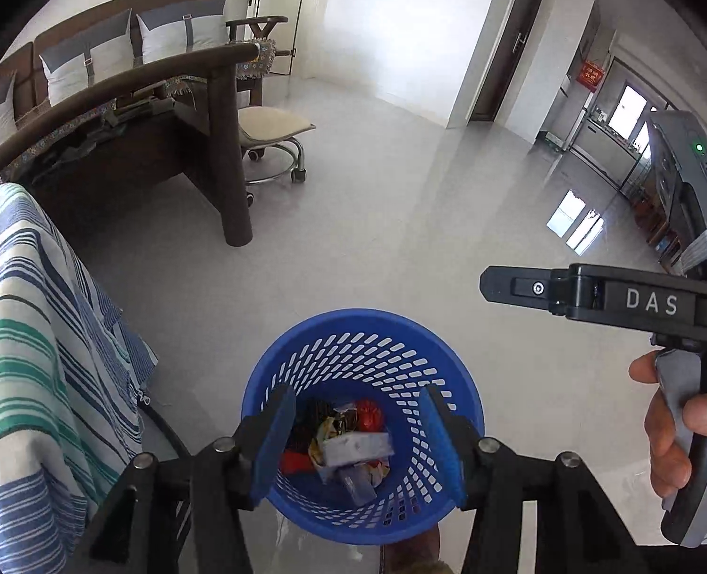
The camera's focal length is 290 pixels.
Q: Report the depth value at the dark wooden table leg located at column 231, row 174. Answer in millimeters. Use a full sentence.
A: From where the picture was taken, the dark wooden table leg located at column 231, row 174 is about 549 millimeters away.
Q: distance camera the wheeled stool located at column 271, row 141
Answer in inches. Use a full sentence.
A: The depth of the wheeled stool located at column 271, row 141 is 25.9 inches.
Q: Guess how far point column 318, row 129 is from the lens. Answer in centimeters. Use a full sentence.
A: The estimated depth of point column 318, row 129 from the camera is 124.5 centimeters.
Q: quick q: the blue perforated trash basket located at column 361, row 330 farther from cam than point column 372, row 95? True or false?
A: False
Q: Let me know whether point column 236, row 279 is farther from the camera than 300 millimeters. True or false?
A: True
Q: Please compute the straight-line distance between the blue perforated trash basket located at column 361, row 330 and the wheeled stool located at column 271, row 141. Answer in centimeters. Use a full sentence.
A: The real-world distance between the blue perforated trash basket located at column 361, row 330 and the wheeled stool located at column 271, row 141 is approximately 57.3 centimeters.
